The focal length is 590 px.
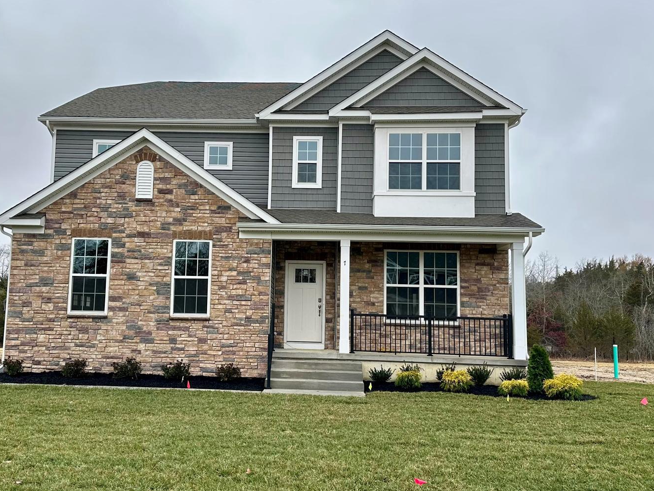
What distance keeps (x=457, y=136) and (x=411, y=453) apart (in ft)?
32.7

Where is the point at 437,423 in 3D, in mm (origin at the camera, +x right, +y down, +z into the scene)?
(1658, 2695, 9203)

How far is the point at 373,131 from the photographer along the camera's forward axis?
1562 centimetres

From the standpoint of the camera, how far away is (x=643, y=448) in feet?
26.4

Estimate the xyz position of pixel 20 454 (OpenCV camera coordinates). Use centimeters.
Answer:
(-349, 238, 638)

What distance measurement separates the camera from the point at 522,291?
1404 centimetres

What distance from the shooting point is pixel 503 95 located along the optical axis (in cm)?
1583

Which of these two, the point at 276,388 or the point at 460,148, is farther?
the point at 460,148

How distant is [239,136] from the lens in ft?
54.9

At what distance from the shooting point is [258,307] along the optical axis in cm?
1364

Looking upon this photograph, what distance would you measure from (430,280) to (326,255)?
2705 mm

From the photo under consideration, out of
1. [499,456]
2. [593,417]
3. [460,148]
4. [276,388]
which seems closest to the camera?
[499,456]

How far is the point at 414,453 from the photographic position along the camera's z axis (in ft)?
23.5

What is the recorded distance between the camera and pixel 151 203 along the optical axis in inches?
536

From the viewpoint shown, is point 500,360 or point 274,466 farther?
point 500,360

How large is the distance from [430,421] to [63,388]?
733 centimetres

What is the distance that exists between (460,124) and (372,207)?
2.99 metres

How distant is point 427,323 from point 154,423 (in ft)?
26.3

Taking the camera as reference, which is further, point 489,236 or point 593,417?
point 489,236

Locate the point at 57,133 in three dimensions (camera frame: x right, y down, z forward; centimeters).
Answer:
(-793, -330, 1655)

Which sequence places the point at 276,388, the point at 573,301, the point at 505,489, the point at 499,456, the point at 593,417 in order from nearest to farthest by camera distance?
1. the point at 505,489
2. the point at 499,456
3. the point at 593,417
4. the point at 276,388
5. the point at 573,301

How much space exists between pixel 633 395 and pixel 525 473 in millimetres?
8072

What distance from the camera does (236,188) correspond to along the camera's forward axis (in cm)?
1651
